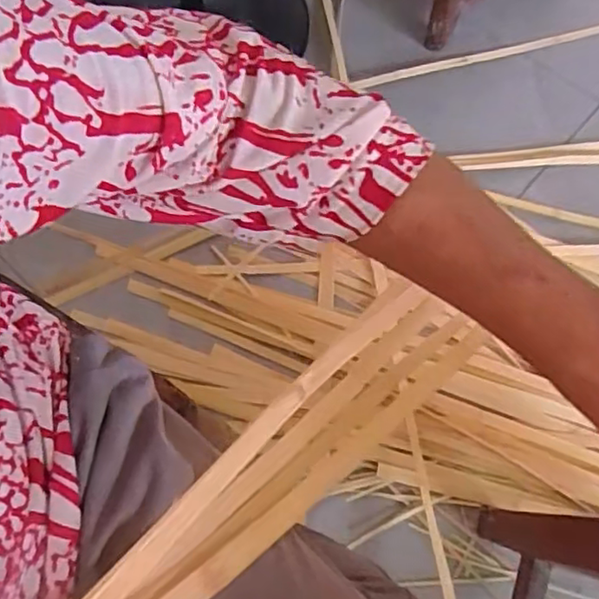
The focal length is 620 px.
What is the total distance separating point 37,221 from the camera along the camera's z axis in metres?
0.251

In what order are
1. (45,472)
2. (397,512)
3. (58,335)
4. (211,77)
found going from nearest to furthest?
(211,77)
(45,472)
(58,335)
(397,512)

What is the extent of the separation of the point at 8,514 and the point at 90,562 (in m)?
0.057

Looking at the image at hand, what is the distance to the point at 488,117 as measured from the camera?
3.270ft

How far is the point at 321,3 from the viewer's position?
42.91 inches

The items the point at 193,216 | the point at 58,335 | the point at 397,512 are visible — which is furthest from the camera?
the point at 397,512

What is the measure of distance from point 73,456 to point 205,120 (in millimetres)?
210

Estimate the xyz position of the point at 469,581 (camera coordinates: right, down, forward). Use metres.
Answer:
(0.193, 0.320, 0.767)

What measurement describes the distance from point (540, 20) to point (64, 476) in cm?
117.2

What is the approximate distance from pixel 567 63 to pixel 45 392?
965mm

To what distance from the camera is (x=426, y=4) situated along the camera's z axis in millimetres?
1040

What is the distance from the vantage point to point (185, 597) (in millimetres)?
333

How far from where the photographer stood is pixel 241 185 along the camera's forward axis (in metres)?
0.284

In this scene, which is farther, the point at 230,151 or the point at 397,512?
the point at 397,512

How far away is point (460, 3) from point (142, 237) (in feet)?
1.976

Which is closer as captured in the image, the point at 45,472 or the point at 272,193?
the point at 272,193

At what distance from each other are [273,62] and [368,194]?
7.7 centimetres

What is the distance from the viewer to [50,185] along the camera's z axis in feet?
0.799

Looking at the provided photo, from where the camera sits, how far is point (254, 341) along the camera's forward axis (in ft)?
2.777

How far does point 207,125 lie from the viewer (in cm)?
26.4

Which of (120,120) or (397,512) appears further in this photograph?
(397,512)

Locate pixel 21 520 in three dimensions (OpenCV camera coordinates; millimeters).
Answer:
(-140, 110, 318)

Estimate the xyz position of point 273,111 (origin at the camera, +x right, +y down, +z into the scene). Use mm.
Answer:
(-12, -87, 279)
